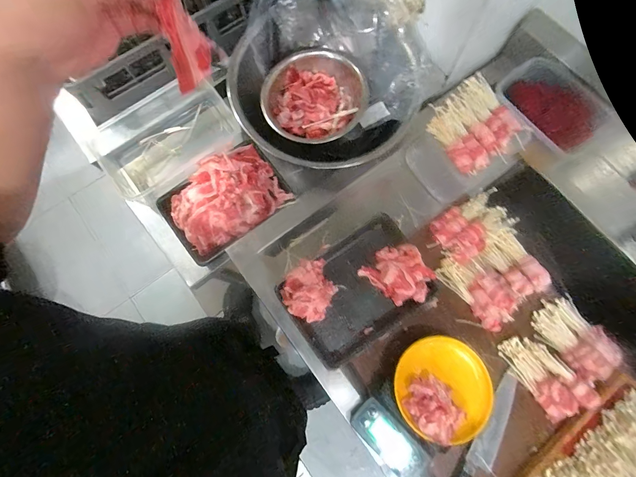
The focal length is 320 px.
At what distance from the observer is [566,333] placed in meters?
0.54

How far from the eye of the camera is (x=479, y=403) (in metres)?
0.49

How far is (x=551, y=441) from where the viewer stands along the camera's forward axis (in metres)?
0.51

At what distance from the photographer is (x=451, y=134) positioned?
0.55m

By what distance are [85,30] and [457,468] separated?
27.36 inches

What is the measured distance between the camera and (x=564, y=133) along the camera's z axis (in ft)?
2.03

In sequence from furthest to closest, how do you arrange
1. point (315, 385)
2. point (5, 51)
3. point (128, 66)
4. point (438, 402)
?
point (315, 385)
point (128, 66)
point (438, 402)
point (5, 51)

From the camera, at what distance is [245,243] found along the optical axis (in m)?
0.59

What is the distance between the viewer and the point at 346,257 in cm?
53.3

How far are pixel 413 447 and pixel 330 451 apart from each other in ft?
3.20

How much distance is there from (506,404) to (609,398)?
0.16 meters

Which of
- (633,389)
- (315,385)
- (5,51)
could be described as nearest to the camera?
(5,51)

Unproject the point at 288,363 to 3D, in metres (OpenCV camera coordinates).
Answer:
(-0.117, 0.502, 1.284)

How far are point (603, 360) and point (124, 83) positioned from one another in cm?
97.5

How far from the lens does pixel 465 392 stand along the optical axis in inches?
19.44

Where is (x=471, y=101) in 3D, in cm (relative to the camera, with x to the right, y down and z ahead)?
(28.3, -25.2, 58.9)

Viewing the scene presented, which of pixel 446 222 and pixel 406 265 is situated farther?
pixel 446 222

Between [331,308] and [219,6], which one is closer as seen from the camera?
[331,308]

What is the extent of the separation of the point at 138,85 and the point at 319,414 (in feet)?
4.40

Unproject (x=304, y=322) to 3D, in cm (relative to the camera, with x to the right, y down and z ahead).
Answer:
(-2.1, 13.5, 51.8)

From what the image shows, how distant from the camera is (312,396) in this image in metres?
1.25

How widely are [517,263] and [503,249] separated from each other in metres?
0.03

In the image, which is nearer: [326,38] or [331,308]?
[331,308]
